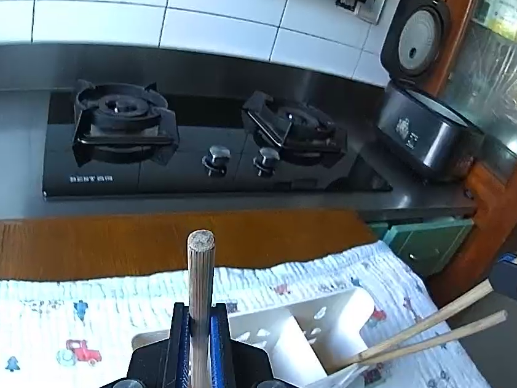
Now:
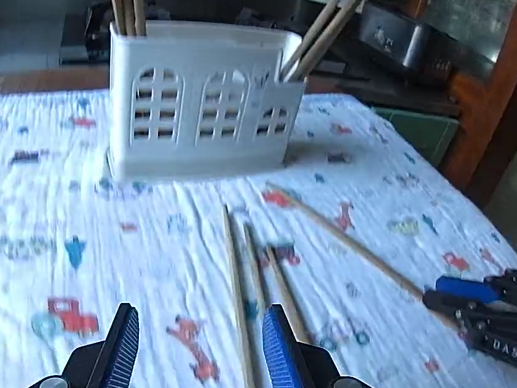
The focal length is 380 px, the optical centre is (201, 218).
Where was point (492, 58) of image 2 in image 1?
[514, 149]
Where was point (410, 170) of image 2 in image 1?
[442, 363]
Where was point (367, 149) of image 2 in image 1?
[403, 345]
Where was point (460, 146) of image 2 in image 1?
[471, 242]
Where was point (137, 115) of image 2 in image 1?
out of view
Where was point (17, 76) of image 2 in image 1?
out of view
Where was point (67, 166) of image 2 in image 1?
out of view
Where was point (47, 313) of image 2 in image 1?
out of view
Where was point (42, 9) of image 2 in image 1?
[23, 82]
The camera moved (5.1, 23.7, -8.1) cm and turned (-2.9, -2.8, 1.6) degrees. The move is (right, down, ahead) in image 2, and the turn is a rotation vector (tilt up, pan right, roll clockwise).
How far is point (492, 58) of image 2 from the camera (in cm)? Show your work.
Match in image 1: (514, 149)
Lens distortion: too large to triangulate
Estimated depth ≈ 86.3 cm
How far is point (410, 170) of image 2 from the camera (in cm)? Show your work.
Match in image 1: (442, 363)
Lens distortion: too large to triangulate
Estimated depth ≈ 48.5 cm
